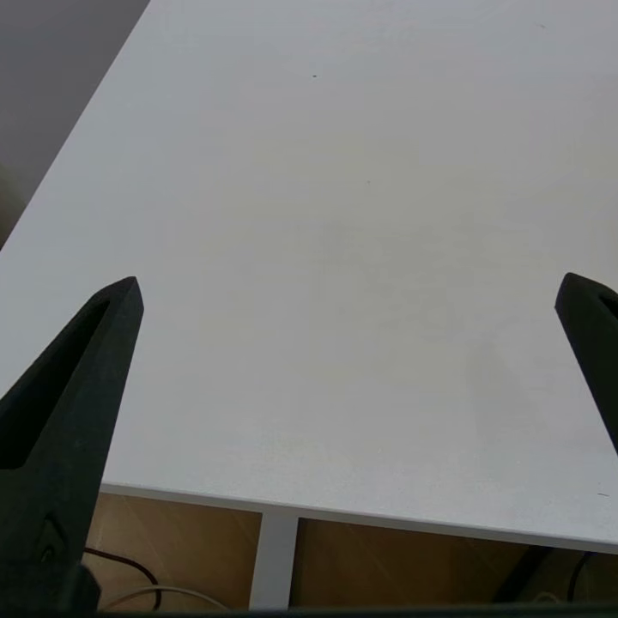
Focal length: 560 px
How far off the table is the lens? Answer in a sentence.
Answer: The lens's height over the table is 0.265 metres.
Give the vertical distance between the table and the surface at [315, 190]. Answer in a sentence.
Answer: Relative to the table, the height of the surface at [315, 190] is 0.000 metres.
